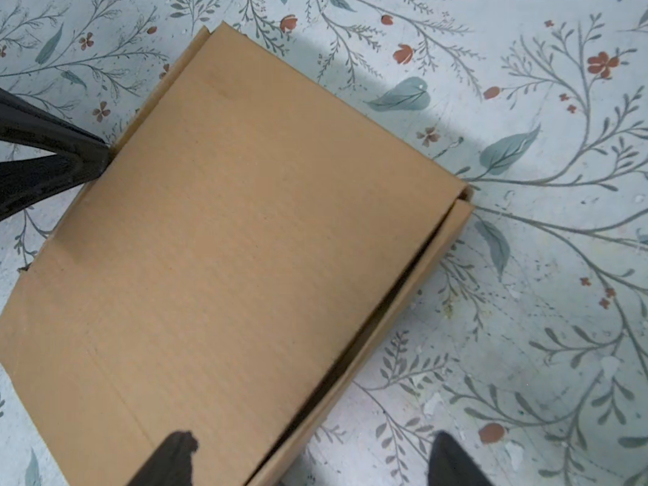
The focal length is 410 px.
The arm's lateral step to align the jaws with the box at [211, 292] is 4 centimeters to the left.
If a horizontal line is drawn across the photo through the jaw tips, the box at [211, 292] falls above it.
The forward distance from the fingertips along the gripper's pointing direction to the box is 8 centimeters.
